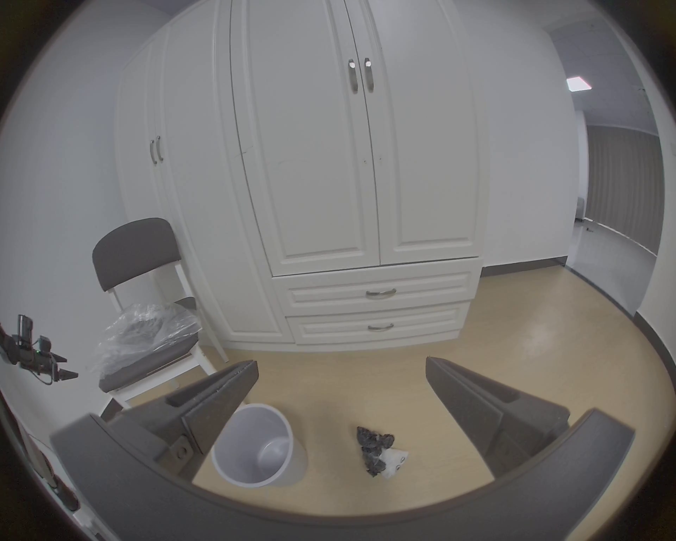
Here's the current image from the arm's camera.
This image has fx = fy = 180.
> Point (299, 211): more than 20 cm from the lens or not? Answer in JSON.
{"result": true}
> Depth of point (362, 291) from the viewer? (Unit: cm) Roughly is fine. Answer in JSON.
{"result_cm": 66}
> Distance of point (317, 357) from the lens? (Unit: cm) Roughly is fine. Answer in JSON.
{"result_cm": 83}
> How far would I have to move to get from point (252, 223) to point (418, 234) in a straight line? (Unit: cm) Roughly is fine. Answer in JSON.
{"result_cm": 56}
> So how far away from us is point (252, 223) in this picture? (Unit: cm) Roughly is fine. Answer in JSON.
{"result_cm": 58}
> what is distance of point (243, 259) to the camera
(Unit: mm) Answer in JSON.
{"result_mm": 645}
